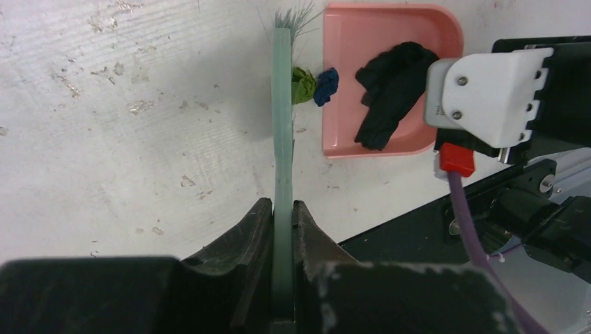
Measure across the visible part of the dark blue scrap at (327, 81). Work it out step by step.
Actual size ≈ 3.6 cm
Endpoints: (322, 106), (331, 68)
Apparent size = √((331 - 322)² + (106 - 68)²) = 39 px
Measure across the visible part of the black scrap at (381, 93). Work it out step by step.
Actual size ≈ 9.1 cm
Endpoints: (362, 121), (417, 43)
Apparent size = √((417 - 362)² + (121 - 43)²) = 95 px
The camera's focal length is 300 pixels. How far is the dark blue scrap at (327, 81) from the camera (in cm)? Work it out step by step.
Distance from the camera = focal length · actual size / apparent size = 300 · 3.6 / 39 = 27.7 cm
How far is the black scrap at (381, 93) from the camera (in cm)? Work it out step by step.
Distance from the camera = focal length · actual size / apparent size = 300 · 9.1 / 95 = 28.7 cm
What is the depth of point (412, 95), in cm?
30.8
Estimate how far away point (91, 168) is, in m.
0.26
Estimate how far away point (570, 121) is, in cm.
18.9
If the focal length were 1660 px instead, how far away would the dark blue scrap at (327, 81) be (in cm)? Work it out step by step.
Distance from the camera = focal length · actual size / apparent size = 1660 · 3.6 / 39 = 153.2 cm
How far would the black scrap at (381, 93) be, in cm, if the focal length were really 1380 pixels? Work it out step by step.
Distance from the camera = focal length · actual size / apparent size = 1380 · 9.1 / 95 = 132.2 cm
